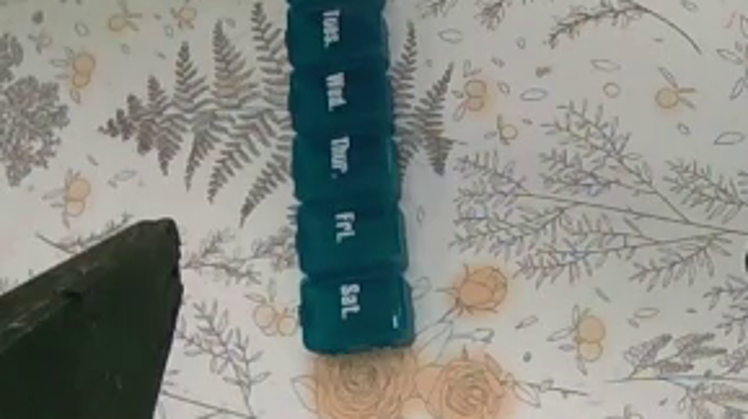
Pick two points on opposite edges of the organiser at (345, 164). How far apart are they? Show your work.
Physical size ≈ 4.0 cm
Opposite edges: (293, 120), (391, 111)
Size in the image = √((391 - 293)² + (120 - 111)²) = 98 px
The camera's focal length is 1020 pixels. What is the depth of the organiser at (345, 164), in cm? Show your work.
Depth = focal length · physical size / size in the image = 1020 · 4.0 / 98 = 41.6 cm
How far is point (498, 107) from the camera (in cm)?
41.8
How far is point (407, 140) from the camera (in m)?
0.420
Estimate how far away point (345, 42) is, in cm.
41.4
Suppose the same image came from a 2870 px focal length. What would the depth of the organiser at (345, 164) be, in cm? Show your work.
Depth = focal length · physical size / size in the image = 2870 · 4.0 / 98 = 117.1 cm
